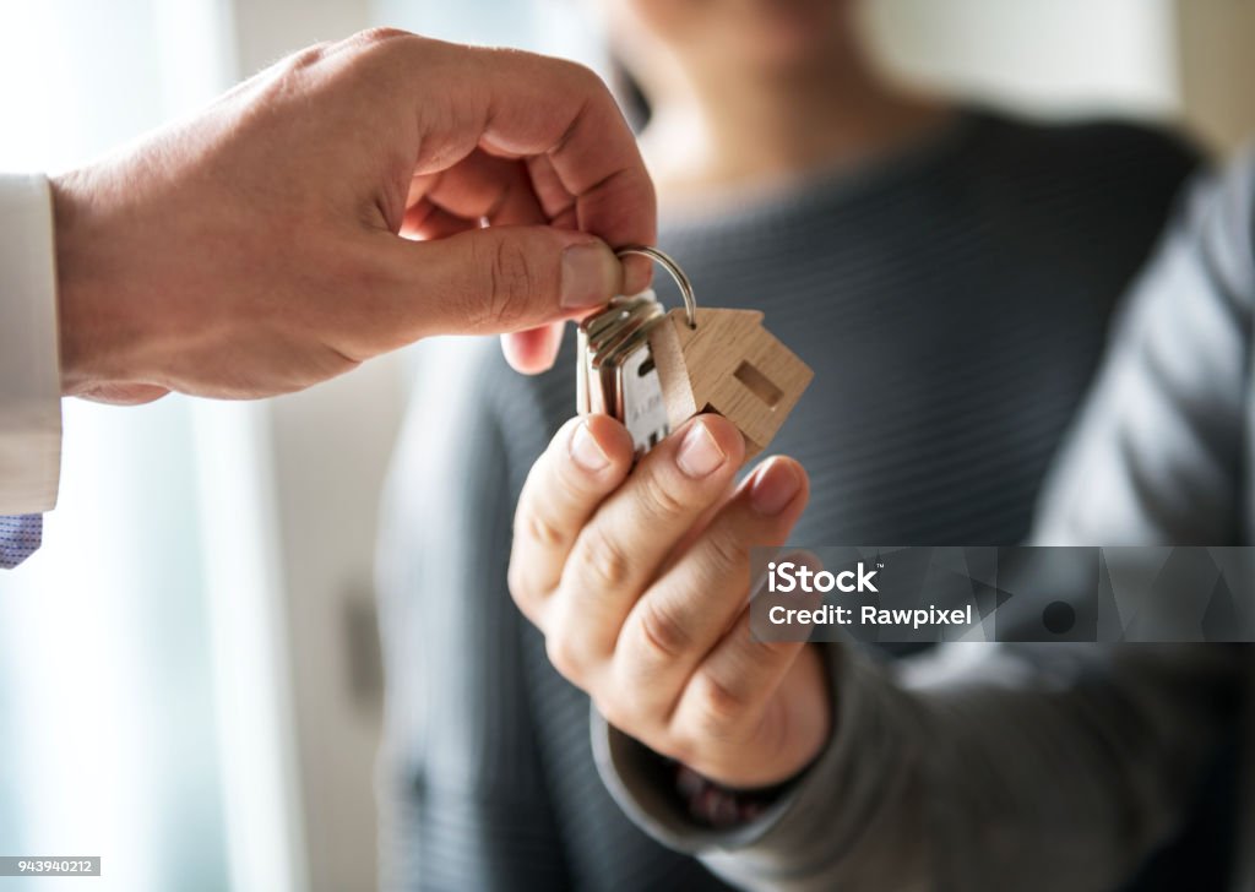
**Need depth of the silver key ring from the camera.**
45.0 centimeters

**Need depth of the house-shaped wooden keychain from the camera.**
44.1 centimeters

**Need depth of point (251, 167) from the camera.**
40.4 centimeters

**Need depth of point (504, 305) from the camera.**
43.8 centimeters

